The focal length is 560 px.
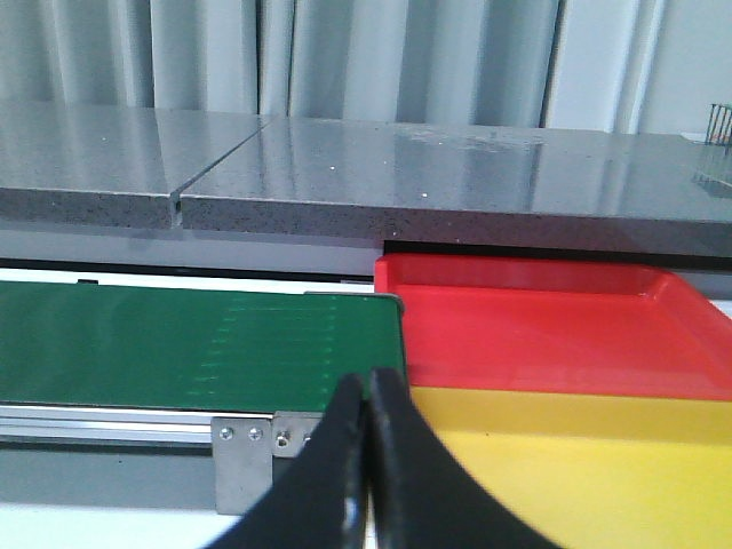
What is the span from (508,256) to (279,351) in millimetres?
340

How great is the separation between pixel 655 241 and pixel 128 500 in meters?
0.537

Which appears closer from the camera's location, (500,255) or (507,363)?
(507,363)

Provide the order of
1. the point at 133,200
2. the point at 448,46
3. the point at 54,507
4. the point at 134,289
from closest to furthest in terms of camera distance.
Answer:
the point at 54,507
the point at 134,289
the point at 133,200
the point at 448,46

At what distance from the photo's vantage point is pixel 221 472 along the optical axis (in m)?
0.319

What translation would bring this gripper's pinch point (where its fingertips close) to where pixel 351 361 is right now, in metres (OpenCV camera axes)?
(-0.010, 0.032, 0.242)

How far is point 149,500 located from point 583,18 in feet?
3.785

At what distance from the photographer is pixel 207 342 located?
37.3cm

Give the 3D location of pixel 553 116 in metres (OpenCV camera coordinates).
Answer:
(0.404, -0.307, 1.202)

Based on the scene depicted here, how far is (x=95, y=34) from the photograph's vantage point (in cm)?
117.9

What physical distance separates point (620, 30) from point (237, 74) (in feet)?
2.537

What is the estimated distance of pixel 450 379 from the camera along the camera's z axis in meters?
0.407

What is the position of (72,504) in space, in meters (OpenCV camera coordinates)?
(-0.170, 0.143, 0.333)

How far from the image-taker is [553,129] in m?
1.148

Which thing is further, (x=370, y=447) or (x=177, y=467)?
(x=177, y=467)

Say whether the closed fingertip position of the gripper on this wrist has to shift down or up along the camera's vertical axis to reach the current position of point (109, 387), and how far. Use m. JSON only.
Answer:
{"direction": "down", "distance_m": 0.040}

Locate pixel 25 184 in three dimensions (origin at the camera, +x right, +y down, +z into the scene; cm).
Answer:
(-35.8, -8.1, 60.4)

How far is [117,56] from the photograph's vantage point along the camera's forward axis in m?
1.178

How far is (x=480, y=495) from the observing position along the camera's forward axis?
7.1 cm

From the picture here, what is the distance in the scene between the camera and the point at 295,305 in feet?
1.399

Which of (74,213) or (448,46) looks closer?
(74,213)

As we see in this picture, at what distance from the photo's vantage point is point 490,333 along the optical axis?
20.95 inches

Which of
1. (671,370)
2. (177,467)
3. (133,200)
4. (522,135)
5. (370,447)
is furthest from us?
(522,135)

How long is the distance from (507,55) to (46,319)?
105.4 centimetres

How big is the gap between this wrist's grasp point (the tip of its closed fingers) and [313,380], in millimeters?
227

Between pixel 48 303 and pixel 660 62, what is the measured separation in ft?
3.897

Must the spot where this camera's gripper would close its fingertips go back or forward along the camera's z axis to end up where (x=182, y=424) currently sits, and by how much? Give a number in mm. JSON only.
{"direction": "forward", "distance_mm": 192}
